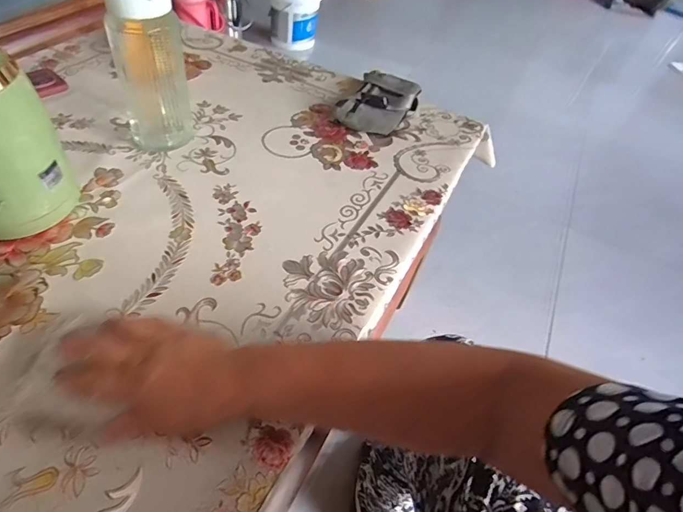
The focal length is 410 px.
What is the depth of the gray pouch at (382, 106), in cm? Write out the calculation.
Opposite edges: (334, 117), (421, 88)
Physical size ≈ 15.9 cm
Apparent size = √((421 − 334)² + (117 − 88)²) = 92 px
Depth = focal length × physical size / apparent size = 410 × 15.9 / 92 = 70.9 cm
